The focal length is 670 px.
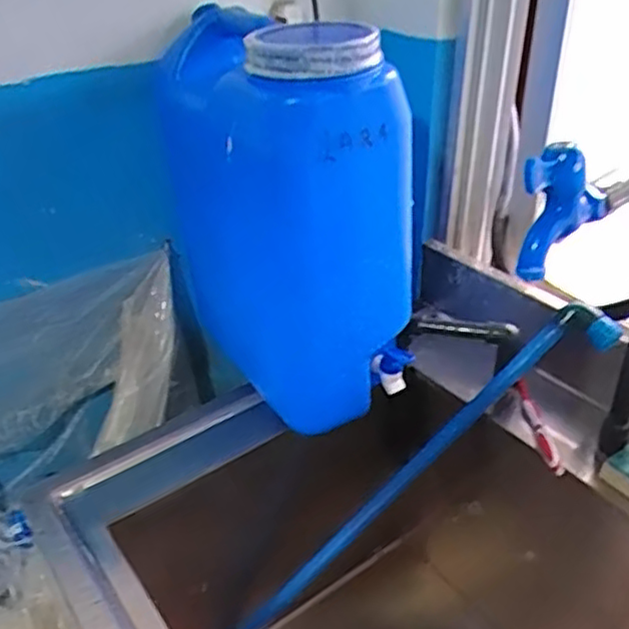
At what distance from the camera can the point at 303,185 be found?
60.4cm

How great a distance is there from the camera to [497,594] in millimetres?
977

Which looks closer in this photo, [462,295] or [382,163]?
[382,163]

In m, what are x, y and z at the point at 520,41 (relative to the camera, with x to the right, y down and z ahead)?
(0.275, -0.365, 0.896)

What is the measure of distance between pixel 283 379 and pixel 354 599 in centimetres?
39.8

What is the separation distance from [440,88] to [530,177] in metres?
0.53

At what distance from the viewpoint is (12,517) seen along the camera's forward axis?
924 millimetres

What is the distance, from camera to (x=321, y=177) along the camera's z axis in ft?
1.96

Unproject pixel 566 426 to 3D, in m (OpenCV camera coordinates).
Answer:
(0.328, 0.145, 0.872)

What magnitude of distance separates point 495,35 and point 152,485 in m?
0.70

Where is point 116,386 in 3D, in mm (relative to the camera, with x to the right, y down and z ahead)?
(-276, 100, 941)

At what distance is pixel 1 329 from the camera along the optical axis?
823 mm

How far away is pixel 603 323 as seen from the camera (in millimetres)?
744

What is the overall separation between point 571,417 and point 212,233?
51.4 cm

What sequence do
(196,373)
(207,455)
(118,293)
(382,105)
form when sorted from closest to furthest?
1. (382,105)
2. (207,455)
3. (118,293)
4. (196,373)

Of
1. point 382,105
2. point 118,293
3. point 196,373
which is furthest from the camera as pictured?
point 196,373

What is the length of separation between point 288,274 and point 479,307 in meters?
0.31

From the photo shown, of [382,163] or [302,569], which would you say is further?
[302,569]

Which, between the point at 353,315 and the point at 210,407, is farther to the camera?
the point at 210,407

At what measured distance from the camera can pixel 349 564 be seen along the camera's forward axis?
98.7 cm

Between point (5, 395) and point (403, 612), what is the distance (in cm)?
63.9

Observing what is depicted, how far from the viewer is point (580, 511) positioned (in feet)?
3.11

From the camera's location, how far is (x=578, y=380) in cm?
85.0
